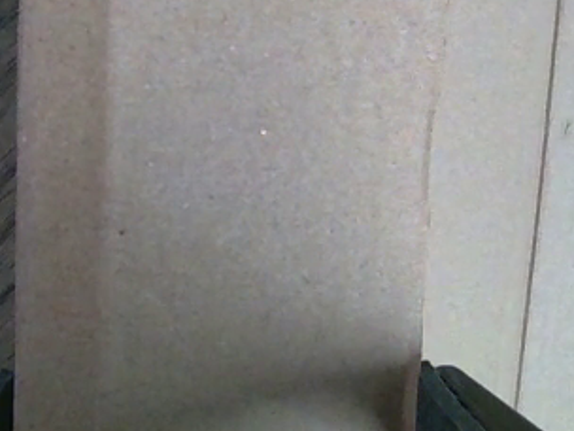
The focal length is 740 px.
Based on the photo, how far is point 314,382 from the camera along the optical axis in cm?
8.5

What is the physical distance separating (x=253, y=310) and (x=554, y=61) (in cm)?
15.1

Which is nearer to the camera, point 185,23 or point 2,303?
point 185,23

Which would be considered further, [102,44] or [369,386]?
[369,386]

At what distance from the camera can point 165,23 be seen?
0.070m

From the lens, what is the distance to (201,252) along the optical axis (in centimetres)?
7.7

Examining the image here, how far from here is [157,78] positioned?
0.070 meters

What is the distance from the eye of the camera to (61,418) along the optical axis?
0.250 feet

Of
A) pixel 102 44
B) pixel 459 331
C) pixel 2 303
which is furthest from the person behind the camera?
pixel 459 331

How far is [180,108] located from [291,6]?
0.016 meters

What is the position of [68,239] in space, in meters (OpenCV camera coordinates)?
(-0.021, 0.002, 0.071)

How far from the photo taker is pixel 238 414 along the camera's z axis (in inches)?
3.24

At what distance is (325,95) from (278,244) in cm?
1.7

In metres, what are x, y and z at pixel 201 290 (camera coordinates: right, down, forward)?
(-0.009, 0.008, 0.078)

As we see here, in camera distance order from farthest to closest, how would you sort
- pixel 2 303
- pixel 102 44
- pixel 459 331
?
1. pixel 459 331
2. pixel 2 303
3. pixel 102 44

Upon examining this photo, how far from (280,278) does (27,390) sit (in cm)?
2.9

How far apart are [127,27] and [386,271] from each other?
0.130 ft

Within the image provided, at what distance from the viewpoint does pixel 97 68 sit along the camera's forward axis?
6.8 centimetres

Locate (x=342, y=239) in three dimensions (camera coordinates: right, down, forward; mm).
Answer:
(6, 2, 83)

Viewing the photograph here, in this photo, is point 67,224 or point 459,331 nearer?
point 67,224

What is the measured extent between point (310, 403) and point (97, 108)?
0.041 meters

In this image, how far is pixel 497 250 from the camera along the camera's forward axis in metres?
0.210

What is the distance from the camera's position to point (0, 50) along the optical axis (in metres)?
0.154
